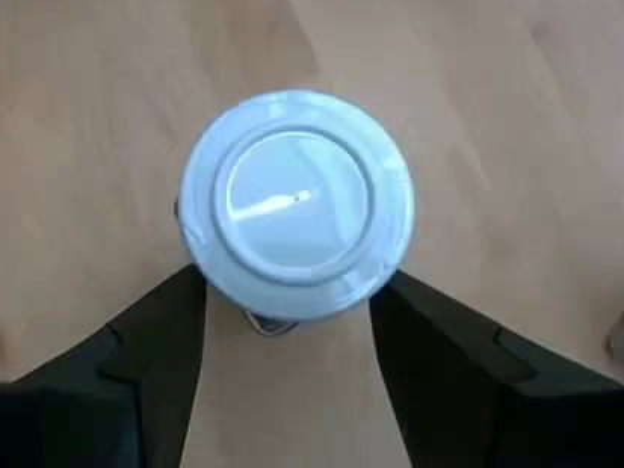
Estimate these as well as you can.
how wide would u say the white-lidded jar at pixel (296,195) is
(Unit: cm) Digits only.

4.5

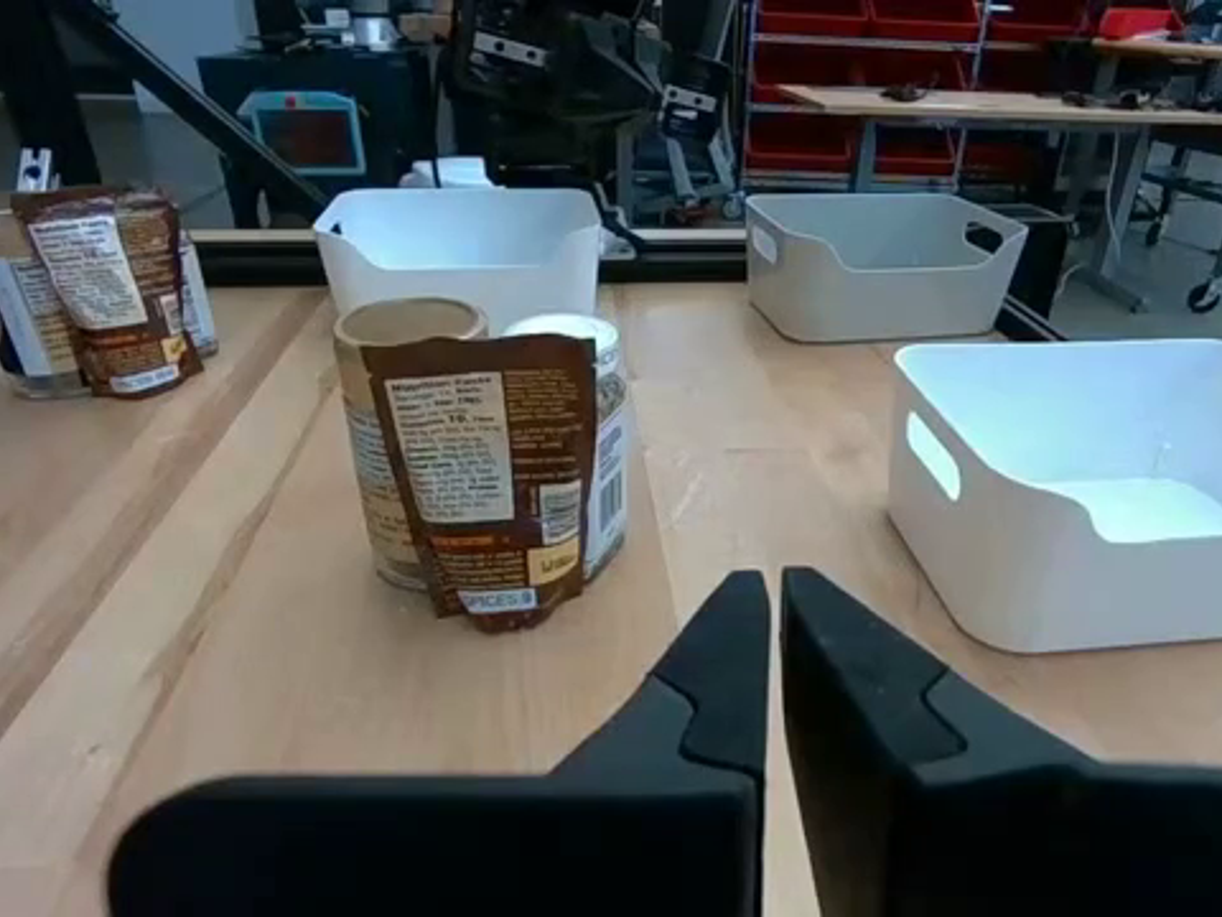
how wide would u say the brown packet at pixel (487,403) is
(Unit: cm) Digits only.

7.2

